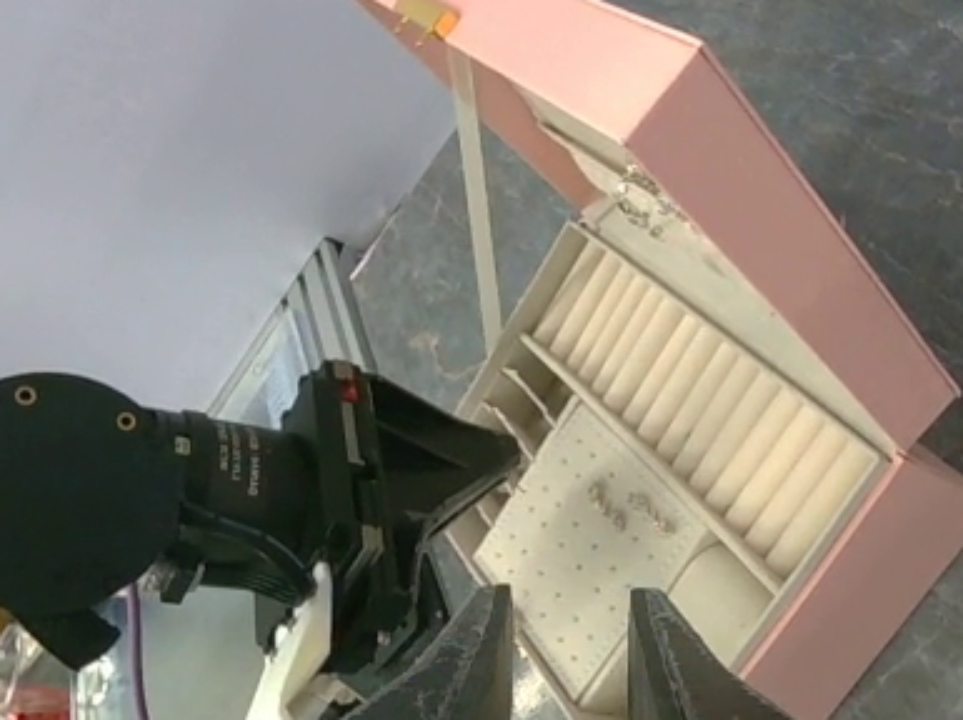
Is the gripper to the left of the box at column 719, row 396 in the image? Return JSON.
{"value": true}
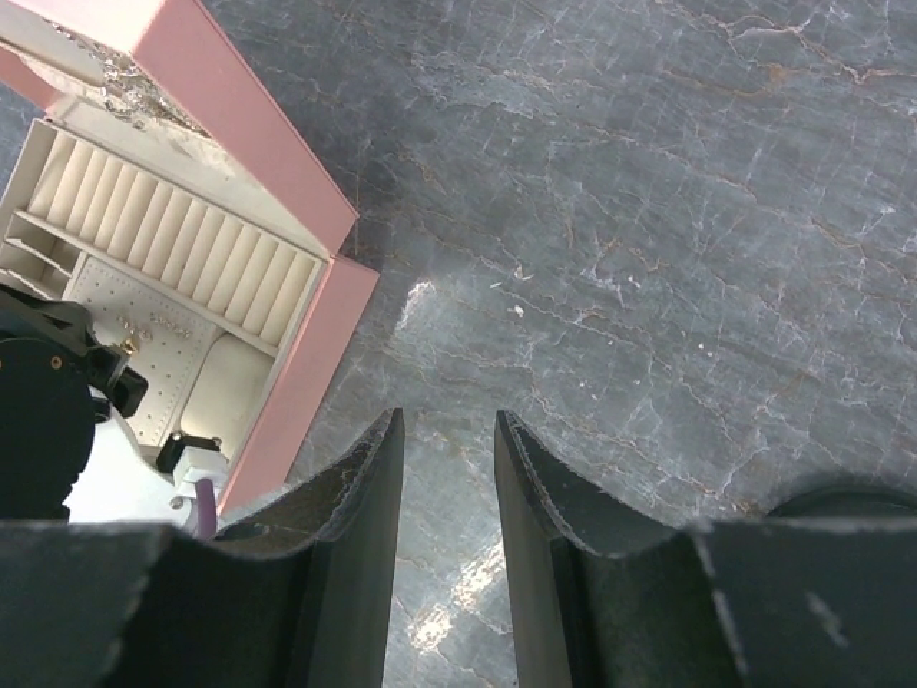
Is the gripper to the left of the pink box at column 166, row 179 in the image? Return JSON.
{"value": false}
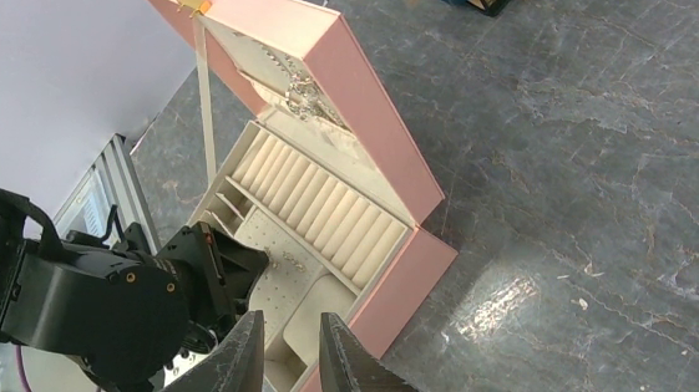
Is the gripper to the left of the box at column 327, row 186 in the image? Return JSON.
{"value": true}
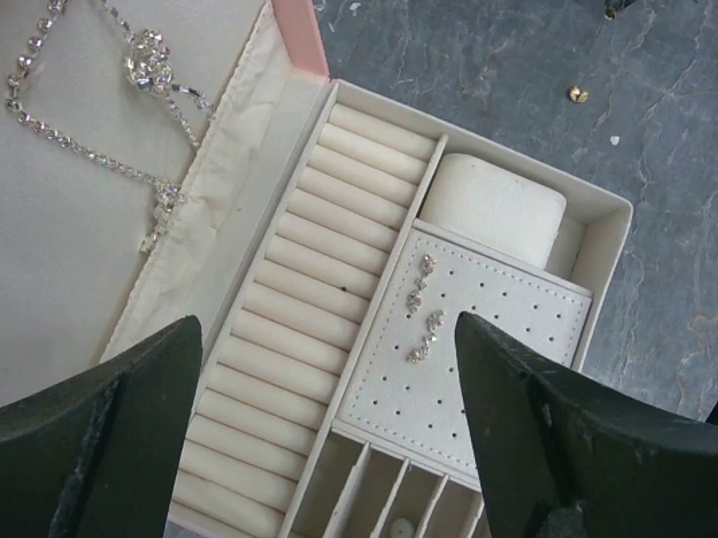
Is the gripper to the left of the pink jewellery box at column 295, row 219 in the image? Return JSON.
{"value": false}
